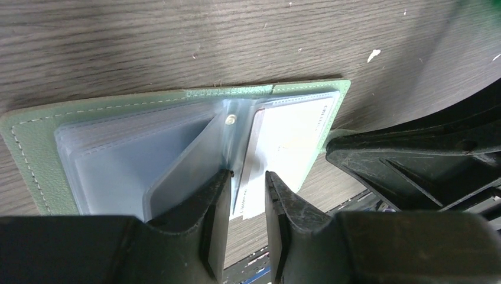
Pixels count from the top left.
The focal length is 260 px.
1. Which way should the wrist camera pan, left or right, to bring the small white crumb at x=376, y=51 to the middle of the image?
right
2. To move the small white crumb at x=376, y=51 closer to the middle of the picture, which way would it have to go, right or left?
left
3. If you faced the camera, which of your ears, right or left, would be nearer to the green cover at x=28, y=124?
right
